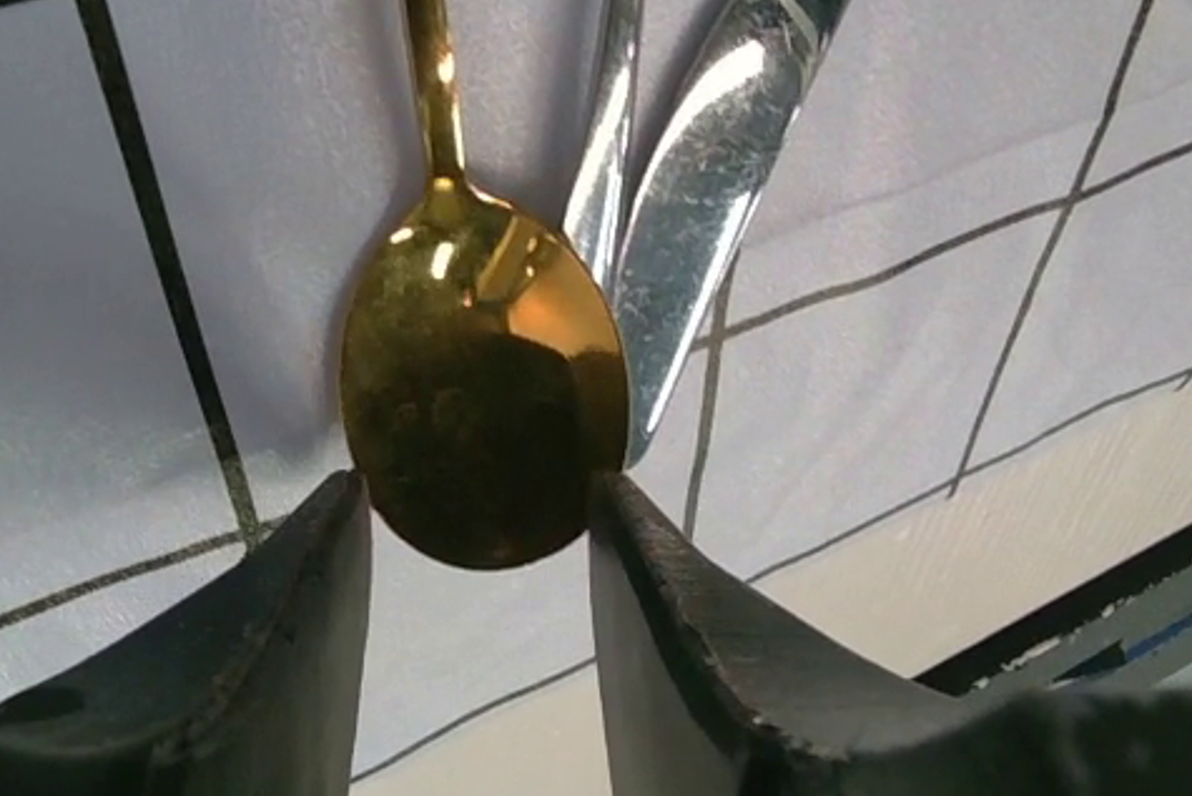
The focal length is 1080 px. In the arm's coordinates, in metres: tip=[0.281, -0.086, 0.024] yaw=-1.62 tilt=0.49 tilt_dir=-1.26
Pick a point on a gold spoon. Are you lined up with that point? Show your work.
Gold spoon: pixel (480, 370)
Spot straight below the gripper: (478, 492)
Offset right in the picture: about 0.003 m
Offset up in the picture: about 0.017 m
Picture right, in the arm's axes = (cos(yaw), sin(yaw)) = (cos(-1.62), sin(-1.62)) = (-0.049, -0.999)
Picture up, in the arm's axes = (-sin(yaw), cos(yaw)) = (0.999, -0.049)
Move = offset right * picture right + offset up * picture up = 0.003 * (-0.049, -0.999) + 0.017 * (0.999, -0.049) = (0.017, -0.004) m
Target = tip + move = (0.281, -0.086) + (0.017, -0.004) = (0.298, -0.090) m
Length of the move = sqrt(0.017^2 + (-0.004)^2) = 0.017 m
Lined up (within 0.02 m)? 0.017 < 0.02, so yes
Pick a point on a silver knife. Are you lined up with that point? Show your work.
Silver knife: pixel (739, 101)
Spot straight below the gripper: (478, 492)
Offset right in the picture: about 0.046 m
Offset up in the picture: about 0.042 m
Picture right, in the arm's axes = (cos(yaw), sin(yaw)) = (cos(-1.62), sin(-1.62)) = (-0.049, -0.999)
Picture up, in the arm's axes = (-sin(yaw), cos(yaw)) = (0.999, -0.049)
Move = offset right * picture right + offset up * picture up = 0.046 * (-0.049, -0.999) + 0.042 * (0.999, -0.049) = (0.040, -0.048) m
Target = tip + move = (0.281, -0.086) + (0.040, -0.048) = (0.321, -0.134) m
Length of the move = sqrt(0.040^2 + (-0.048)^2) = 0.062 m
Lined up (within 0.02 m)? 0.062 >= 0.02, so no
